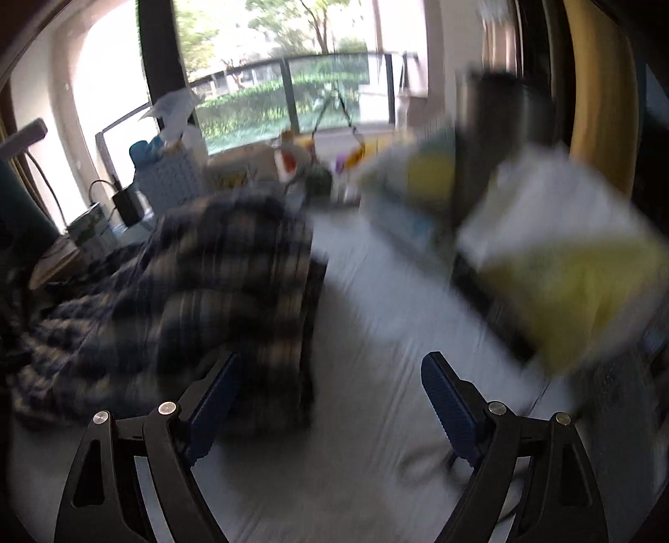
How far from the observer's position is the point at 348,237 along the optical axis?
0.835 ft

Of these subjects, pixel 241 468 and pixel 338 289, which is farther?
pixel 338 289

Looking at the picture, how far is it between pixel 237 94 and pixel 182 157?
5.564 ft

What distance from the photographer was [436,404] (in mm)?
95

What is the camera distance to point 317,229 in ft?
0.90

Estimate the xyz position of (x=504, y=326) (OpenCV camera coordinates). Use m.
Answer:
(0.113, 0.026, 0.140)

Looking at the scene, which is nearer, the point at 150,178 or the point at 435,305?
the point at 435,305

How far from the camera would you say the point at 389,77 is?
1.44 m

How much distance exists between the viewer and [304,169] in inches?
12.50

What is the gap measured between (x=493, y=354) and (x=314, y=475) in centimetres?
13.4

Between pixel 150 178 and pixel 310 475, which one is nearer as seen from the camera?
pixel 310 475

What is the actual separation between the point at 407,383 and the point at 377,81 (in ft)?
6.92

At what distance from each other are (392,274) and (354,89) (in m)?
1.96

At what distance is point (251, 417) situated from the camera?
113 millimetres

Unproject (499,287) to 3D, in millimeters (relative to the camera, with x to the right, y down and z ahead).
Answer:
(120, 1, 157)

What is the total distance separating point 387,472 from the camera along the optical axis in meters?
0.11

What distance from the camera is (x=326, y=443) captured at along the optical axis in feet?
0.41
